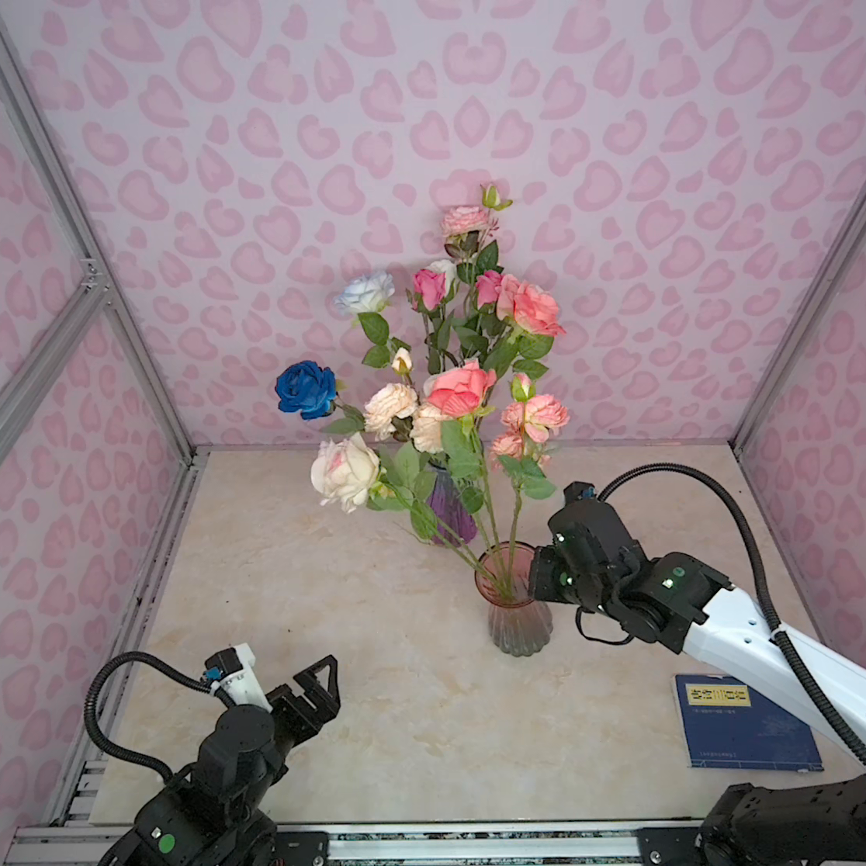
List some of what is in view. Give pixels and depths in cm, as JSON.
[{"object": "hot pink rose", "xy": [486, 285], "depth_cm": 82.8}]
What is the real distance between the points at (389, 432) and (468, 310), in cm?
29.6
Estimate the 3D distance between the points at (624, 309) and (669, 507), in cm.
38.7
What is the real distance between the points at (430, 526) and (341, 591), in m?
0.36
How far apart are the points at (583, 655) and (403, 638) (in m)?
0.29
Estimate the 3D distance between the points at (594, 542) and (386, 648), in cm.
48.9
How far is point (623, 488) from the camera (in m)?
0.68
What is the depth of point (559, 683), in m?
0.90
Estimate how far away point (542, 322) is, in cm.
74.7
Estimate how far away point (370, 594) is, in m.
1.01
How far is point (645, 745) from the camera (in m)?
0.85
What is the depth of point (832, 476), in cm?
100.7
